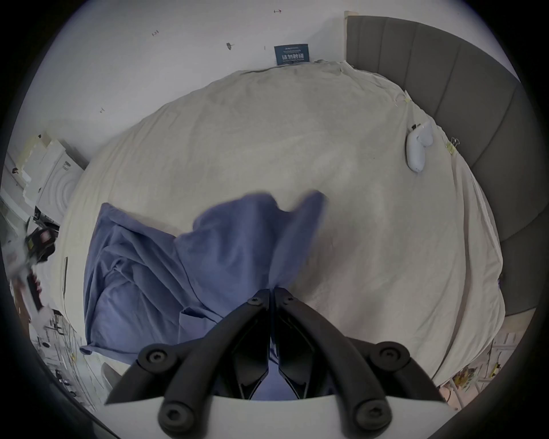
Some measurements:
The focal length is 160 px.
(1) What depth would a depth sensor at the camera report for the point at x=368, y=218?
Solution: ~0.187 m
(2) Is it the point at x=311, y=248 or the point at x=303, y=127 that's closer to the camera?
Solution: the point at x=311, y=248
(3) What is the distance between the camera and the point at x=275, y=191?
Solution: ~0.227 m
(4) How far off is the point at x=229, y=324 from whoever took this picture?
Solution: ~0.064 m
